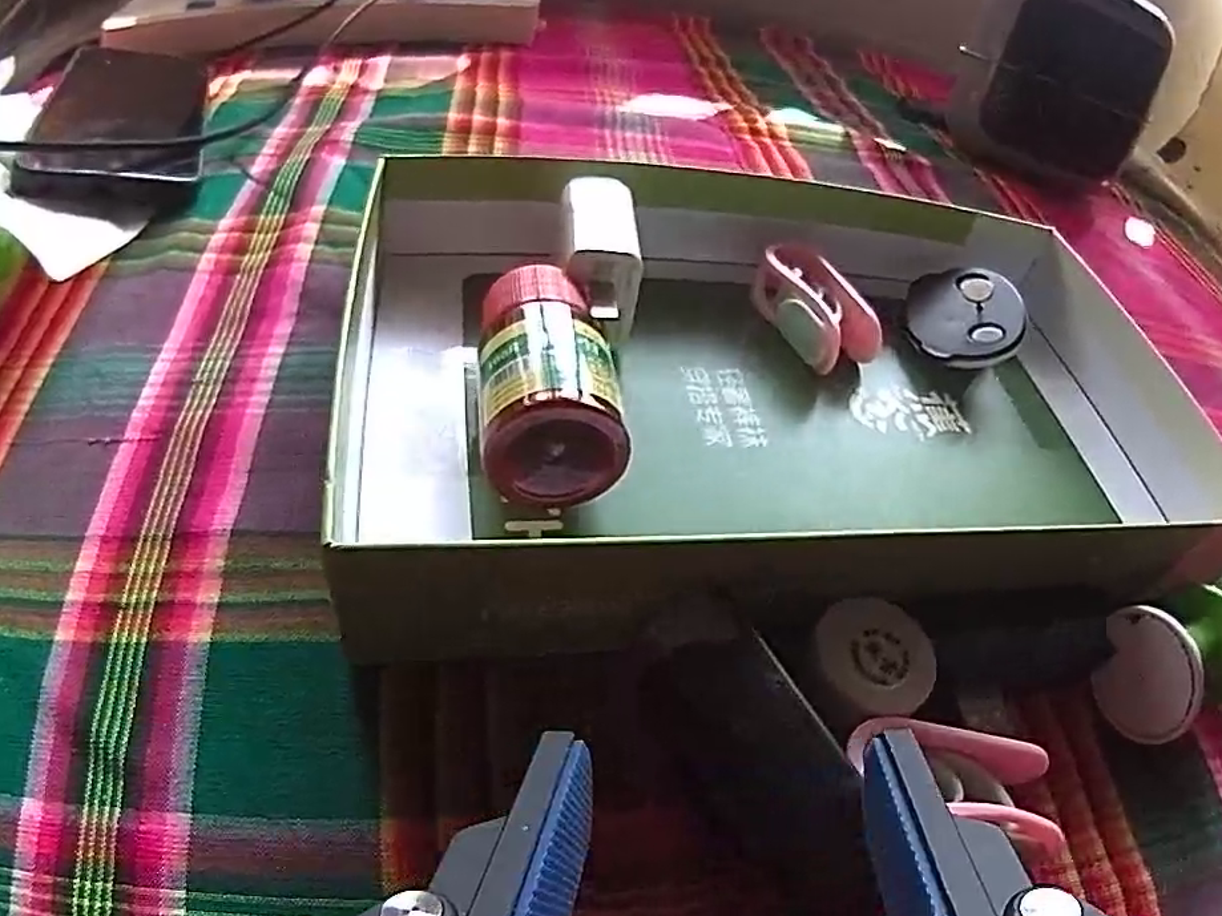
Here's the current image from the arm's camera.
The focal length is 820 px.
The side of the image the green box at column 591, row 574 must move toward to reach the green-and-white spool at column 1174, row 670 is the right.
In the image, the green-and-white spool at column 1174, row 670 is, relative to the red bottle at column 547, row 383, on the right.
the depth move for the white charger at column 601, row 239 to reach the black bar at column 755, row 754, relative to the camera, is closer
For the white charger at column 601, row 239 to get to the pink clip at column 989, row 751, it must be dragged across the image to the right.
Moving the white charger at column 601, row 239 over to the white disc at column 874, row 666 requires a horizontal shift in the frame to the right.
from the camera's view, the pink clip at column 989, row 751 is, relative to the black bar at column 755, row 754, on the right.
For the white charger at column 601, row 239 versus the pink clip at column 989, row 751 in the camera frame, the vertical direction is up.
